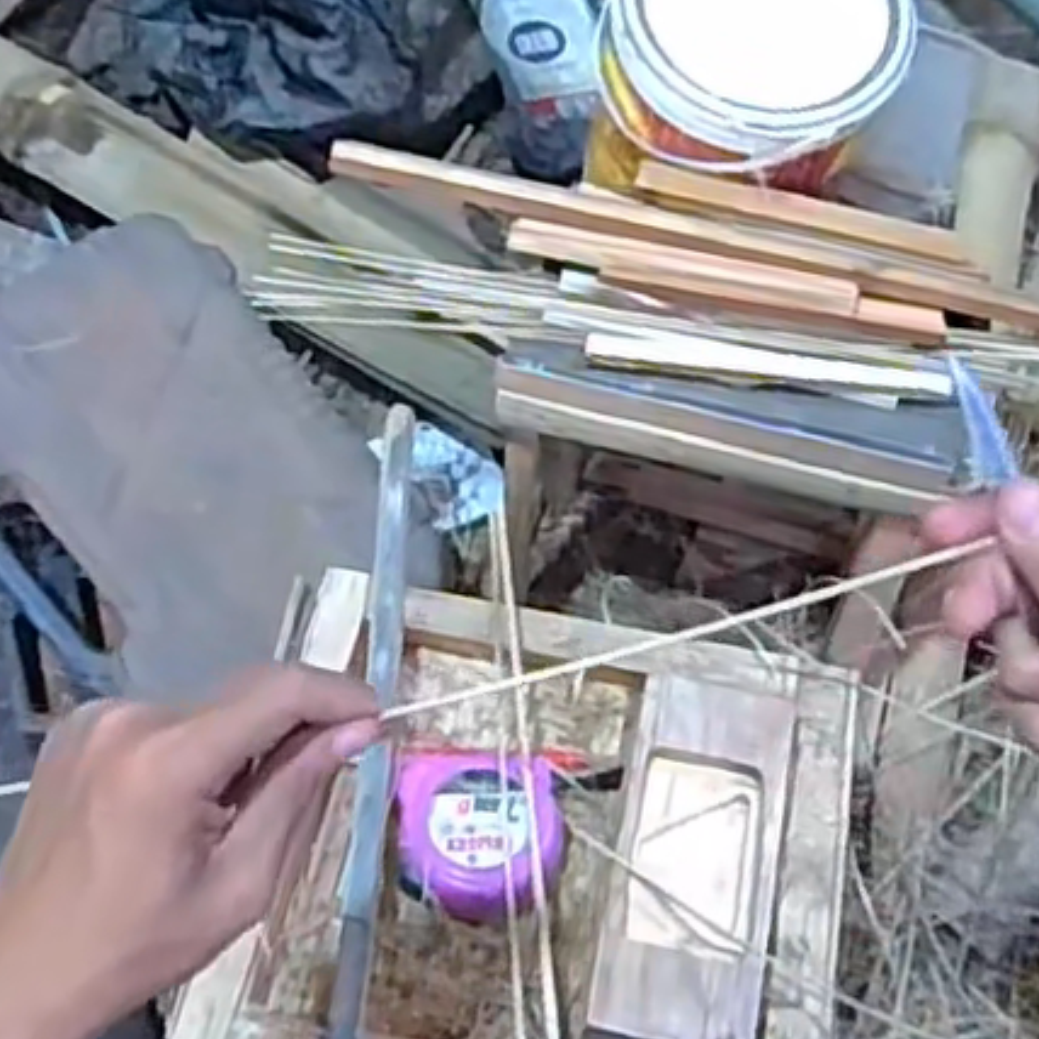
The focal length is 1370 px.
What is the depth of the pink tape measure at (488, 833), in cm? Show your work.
Edges: (479, 750), (479, 922)
Physical size ~ 8.4 cm
Apparent size = 922 - 750 = 172 px
Depth = focal length * physical size / apparent size = 1370 * 8.4 / 172 = 66.9 cm
